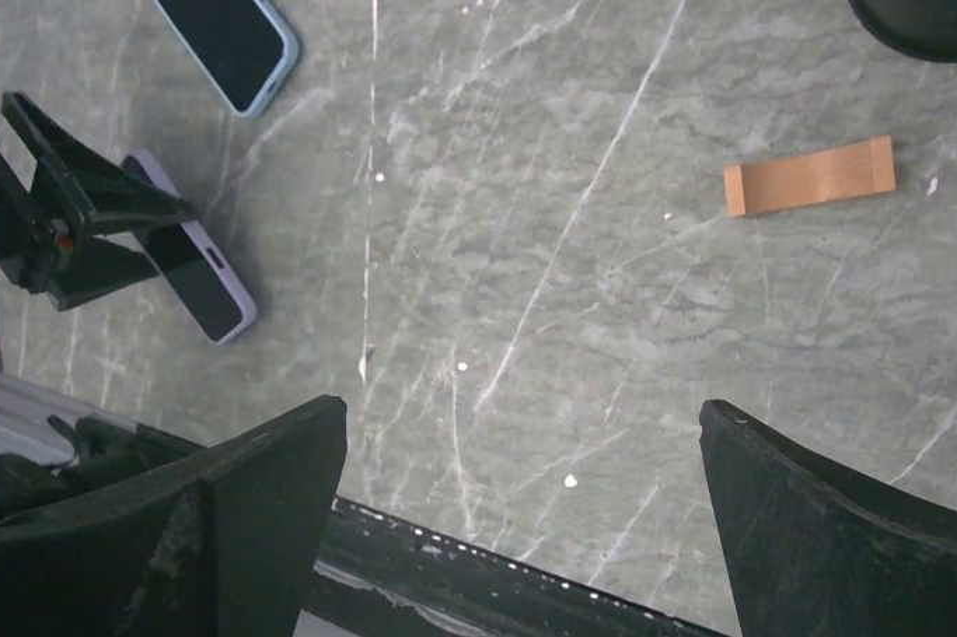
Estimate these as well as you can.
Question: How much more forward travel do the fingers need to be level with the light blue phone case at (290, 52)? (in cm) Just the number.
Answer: 33.9

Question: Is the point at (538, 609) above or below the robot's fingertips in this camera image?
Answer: below

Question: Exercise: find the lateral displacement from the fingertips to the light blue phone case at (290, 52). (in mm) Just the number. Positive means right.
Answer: -172

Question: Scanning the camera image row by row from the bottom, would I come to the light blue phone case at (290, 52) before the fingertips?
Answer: no

